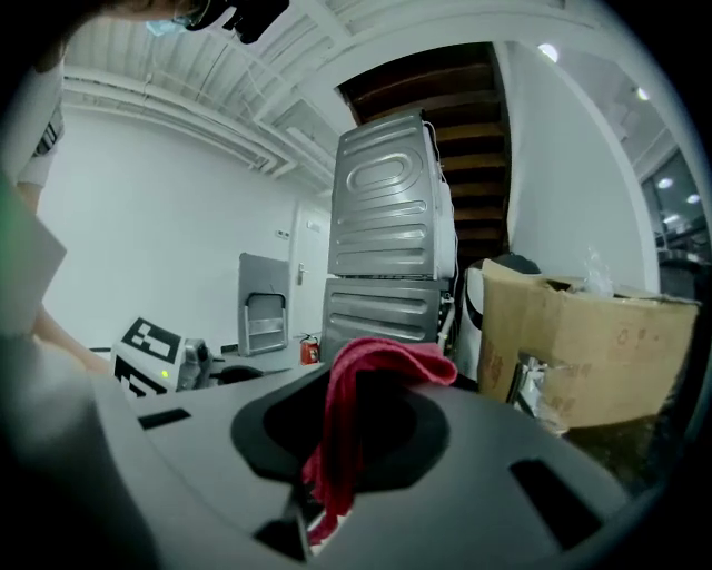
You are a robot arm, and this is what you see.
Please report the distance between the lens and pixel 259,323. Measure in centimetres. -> It's roughly 172.3 centimetres from the lens.
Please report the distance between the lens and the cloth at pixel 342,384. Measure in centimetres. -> It's roughly 9.6 centimetres from the lens.
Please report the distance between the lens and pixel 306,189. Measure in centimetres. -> It's roughly 250.7 centimetres from the lens.
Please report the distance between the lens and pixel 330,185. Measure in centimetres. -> It's roughly 240.9 centimetres from the lens.
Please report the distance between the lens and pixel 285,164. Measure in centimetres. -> It's roughly 176.6 centimetres from the lens.
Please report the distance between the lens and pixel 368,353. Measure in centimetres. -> It's roughly 9.8 centimetres from the lens.
